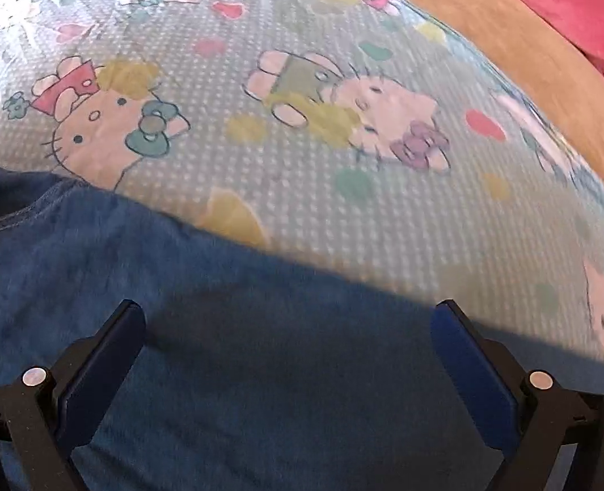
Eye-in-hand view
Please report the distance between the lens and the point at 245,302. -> Approximately 129 mm.
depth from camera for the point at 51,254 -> I'd say 111 mm.
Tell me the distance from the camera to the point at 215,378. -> The point at 215,378 sits about 115 mm away.
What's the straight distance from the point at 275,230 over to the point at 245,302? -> Just about 38 mm.
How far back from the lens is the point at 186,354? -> It's about 116 mm away.
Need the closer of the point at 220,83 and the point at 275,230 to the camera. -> That would be the point at 275,230.
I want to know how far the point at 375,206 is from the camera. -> The camera is 166 mm from the point at 375,206.
